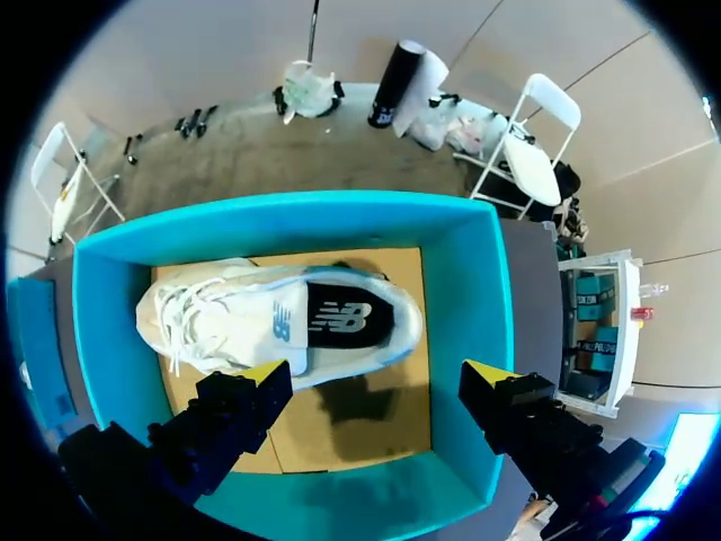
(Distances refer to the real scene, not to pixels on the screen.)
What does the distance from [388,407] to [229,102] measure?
170.5cm

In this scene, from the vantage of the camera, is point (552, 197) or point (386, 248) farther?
point (552, 197)

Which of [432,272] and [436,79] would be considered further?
[436,79]

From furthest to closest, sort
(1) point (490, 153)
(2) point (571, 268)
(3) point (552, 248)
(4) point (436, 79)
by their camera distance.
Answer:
1. (1) point (490, 153)
2. (2) point (571, 268)
3. (4) point (436, 79)
4. (3) point (552, 248)

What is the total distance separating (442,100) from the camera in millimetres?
1310

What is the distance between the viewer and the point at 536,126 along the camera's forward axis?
4.320ft

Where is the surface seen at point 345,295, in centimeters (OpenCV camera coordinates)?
(-2.9, 1.7, 21.7)

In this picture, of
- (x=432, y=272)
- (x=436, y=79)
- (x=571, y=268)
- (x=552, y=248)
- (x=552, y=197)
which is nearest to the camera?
(x=432, y=272)

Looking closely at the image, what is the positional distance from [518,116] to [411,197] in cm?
206.8

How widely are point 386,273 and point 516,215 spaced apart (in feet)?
4.724

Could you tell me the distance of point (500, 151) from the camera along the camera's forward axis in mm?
1337

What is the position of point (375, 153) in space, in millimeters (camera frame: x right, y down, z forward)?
(-4, -656, 1142)

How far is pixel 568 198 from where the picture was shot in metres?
1.068

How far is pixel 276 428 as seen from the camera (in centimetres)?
22.4

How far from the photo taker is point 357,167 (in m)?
1.105

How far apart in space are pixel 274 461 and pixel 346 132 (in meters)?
1.368

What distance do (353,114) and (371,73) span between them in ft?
0.916

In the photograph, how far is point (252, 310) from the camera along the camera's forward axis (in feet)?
0.485

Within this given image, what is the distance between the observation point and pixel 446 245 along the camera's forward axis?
0.745ft

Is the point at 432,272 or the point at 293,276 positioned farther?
the point at 432,272

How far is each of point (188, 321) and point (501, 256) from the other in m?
0.244

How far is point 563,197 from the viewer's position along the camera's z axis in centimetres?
104.0

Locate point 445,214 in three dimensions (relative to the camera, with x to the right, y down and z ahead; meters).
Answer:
(0.052, -0.047, 0.169)
